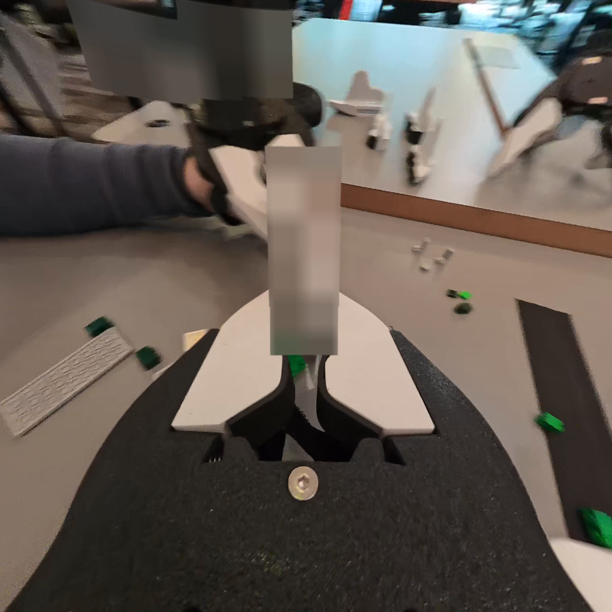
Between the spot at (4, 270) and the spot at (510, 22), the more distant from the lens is the spot at (510, 22).
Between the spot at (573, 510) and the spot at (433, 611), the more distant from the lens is the spot at (573, 510).
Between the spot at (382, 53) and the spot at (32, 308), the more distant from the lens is the spot at (382, 53).
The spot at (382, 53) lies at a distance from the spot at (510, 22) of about 5.447 metres.
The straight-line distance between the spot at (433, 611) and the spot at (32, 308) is 0.330 metres.
